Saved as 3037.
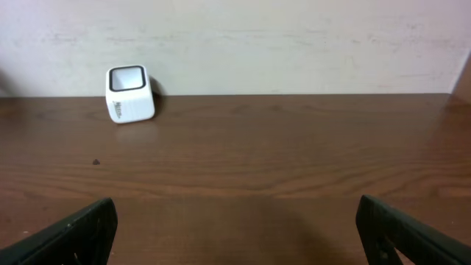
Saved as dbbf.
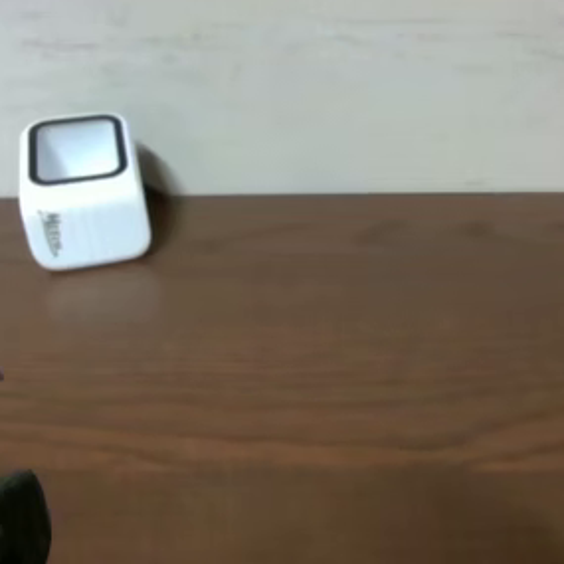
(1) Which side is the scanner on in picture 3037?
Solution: left
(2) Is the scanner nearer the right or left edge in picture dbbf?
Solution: left
